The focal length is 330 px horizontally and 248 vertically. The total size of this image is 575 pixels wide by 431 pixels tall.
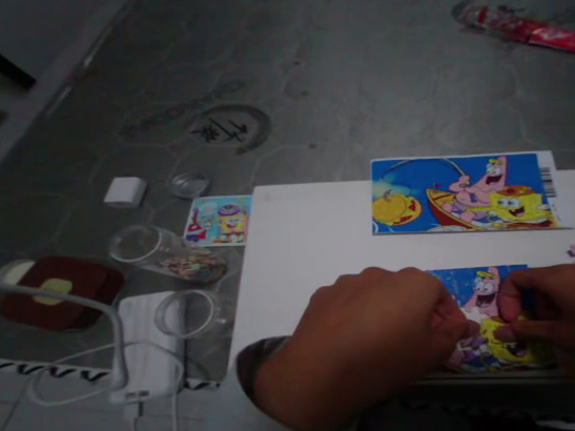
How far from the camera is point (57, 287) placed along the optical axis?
1.518 feet

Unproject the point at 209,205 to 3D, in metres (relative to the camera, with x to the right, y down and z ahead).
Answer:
(-0.101, -0.015, 0.502)

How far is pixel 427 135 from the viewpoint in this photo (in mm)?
476

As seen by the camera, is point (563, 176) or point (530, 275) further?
point (563, 176)

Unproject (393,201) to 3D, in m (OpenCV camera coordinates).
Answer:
(0.093, -0.017, 0.279)

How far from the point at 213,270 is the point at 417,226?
0.867 ft

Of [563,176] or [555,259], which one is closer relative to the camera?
[555,259]

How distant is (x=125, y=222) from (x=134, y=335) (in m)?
0.216

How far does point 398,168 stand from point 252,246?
16.1 cm

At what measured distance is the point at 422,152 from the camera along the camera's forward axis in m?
0.466

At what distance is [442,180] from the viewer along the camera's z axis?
10.94 inches

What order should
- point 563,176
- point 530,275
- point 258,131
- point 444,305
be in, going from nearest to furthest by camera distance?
point 530,275
point 444,305
point 563,176
point 258,131

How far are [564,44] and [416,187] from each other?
1.693 feet

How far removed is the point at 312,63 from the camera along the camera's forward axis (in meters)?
0.639

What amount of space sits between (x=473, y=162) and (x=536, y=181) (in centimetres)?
6.0

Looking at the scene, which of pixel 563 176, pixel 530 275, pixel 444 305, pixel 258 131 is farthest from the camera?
pixel 258 131

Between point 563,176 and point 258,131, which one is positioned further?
point 258,131

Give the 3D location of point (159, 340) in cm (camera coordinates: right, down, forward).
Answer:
(-13.6, 18.1, 38.1)

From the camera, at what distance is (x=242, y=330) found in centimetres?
25.4

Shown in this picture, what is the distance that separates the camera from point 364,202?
28.8 cm

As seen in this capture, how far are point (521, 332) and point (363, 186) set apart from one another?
7.97 inches

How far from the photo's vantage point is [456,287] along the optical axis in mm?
223

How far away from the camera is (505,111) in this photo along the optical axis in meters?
0.463
